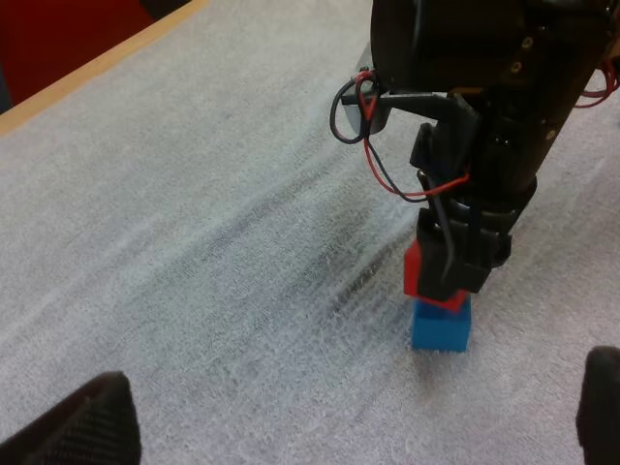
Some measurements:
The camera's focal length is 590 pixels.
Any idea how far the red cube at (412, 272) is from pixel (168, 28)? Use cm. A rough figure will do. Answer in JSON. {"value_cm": 55}
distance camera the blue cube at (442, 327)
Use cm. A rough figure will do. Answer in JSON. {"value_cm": 42}
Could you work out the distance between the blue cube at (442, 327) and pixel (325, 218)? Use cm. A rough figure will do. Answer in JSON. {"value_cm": 16}
